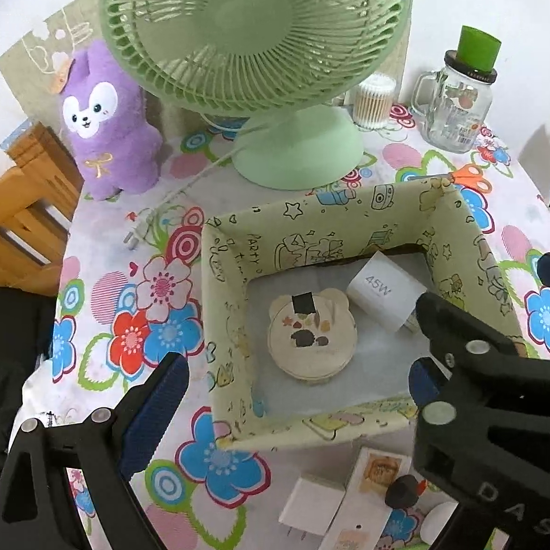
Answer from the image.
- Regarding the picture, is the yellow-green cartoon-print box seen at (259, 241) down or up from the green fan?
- down
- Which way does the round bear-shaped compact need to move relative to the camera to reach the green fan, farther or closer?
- closer
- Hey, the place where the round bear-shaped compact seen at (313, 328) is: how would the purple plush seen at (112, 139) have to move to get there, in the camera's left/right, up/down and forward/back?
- 237 mm right / 208 mm down / 33 mm back
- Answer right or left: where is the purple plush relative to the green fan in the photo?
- left
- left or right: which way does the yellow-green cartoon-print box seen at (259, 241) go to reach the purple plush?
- left
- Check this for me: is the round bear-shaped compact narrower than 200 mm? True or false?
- true
